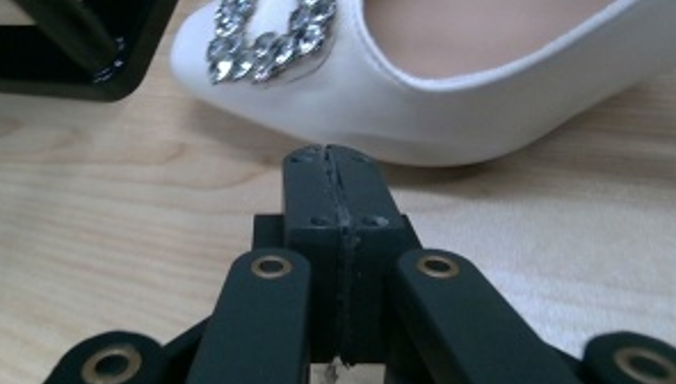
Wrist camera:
The real-world distance between the spot at pixel [227, 76] and the spot at pixel [508, 273] is approximately 8.8 centimetres.
The real-world distance between the spot at pixel [663, 291] and the spot at pixel [298, 266] is approximately 9.4 centimetres.
The real-world distance between the spot at pixel [359, 19] and the spot at pixel [665, 181] is approximately 8.6 centimetres.
